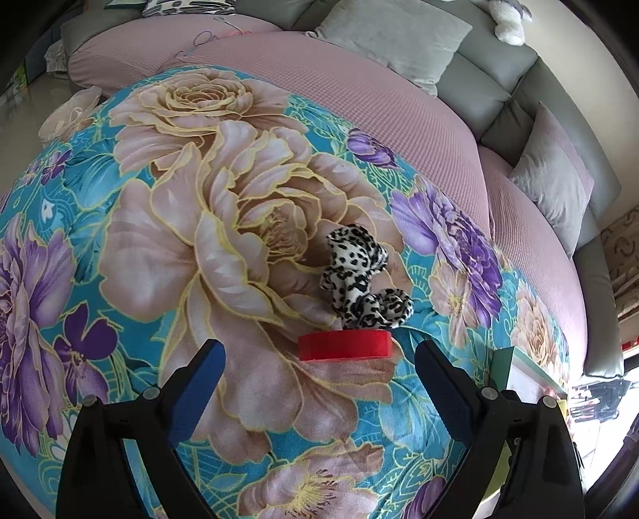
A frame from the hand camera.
If you stretched a string from the surface at (399,344) straight to the surface at (394,129), how long would it be? [centimetres]
Best guess: 31.8 cm.
Does the surface at (307,120) fall at a range of less than 10 cm from the camera? True or false?
False
Straight-line distance, the surface at (132,369) to the surface at (256,175)? [centimetres]
Estimated: 17.7 cm.
